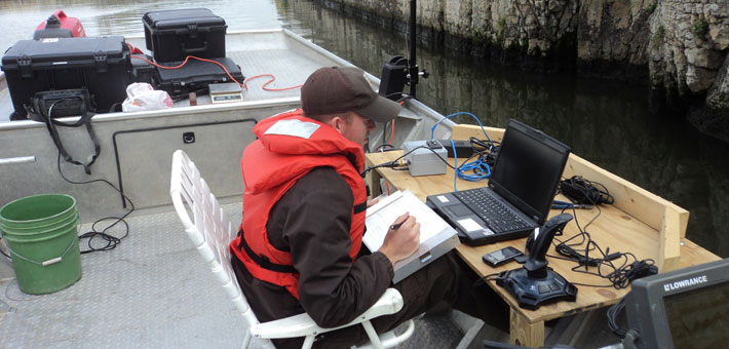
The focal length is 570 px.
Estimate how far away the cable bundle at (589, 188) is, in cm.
238.9
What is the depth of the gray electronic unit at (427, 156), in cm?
273.4
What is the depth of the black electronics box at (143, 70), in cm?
486.7
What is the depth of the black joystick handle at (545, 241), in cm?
172.4
